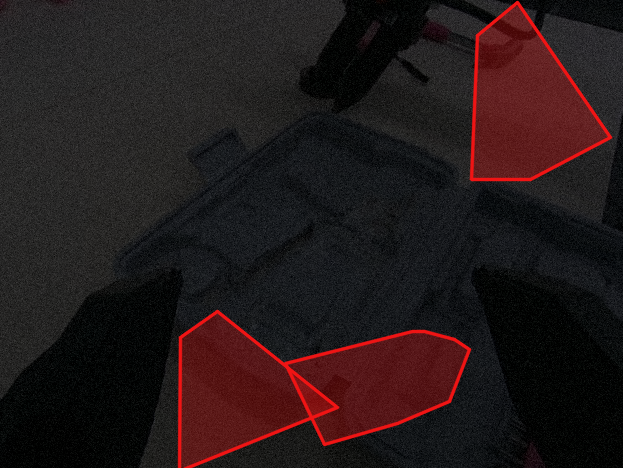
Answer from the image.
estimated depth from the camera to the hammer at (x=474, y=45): 508 millimetres
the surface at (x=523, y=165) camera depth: 347 millimetres
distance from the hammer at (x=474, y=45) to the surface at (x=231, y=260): 433 millimetres
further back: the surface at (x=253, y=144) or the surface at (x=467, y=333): the surface at (x=253, y=144)
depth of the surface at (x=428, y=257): 236 millimetres
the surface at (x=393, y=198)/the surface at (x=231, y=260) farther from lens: the surface at (x=393, y=198)
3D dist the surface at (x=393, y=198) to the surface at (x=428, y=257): 59 millimetres
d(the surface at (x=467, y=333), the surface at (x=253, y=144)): 205 millimetres
